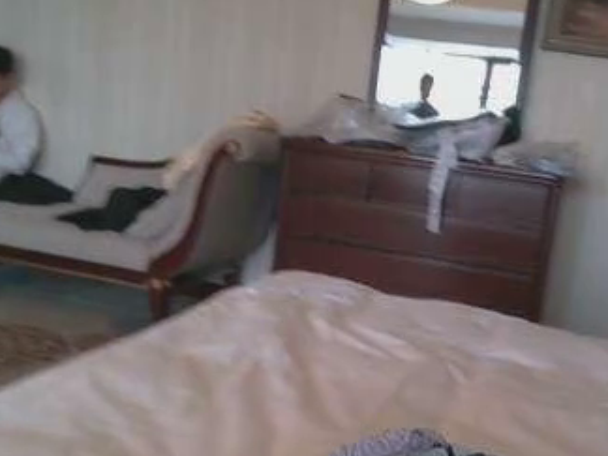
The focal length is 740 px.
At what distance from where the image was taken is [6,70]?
4064 millimetres

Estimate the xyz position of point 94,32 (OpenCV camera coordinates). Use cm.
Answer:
(-104.1, -98.0, 401.5)

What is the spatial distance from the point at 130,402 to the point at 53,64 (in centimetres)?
358.3

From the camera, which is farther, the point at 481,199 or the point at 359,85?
the point at 359,85

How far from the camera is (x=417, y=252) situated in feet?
9.859

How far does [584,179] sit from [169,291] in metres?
1.881

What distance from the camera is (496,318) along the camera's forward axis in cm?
142.8

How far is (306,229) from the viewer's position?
3.182m

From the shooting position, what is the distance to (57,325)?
126.40 inches

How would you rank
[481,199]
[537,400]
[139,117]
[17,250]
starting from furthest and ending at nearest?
1. [139,117]
2. [17,250]
3. [481,199]
4. [537,400]

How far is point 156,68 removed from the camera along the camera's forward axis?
3.910m

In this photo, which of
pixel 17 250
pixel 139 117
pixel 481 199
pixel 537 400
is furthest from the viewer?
pixel 139 117

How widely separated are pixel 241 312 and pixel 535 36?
95.90 inches

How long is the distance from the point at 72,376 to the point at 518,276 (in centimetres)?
225.1

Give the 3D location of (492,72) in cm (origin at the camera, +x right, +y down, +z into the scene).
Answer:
(84.6, -69.6, 327.2)

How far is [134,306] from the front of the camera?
3562 mm

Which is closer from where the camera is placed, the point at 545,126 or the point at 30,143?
the point at 545,126

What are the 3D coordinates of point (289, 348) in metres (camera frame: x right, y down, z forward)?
(-0.020, 0.186, 1.134)

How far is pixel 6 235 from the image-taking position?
11.143 feet

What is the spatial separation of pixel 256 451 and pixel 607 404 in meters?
0.546

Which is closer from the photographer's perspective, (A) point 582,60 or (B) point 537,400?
(B) point 537,400

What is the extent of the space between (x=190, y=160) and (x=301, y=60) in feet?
2.901

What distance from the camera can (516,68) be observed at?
127.27 inches
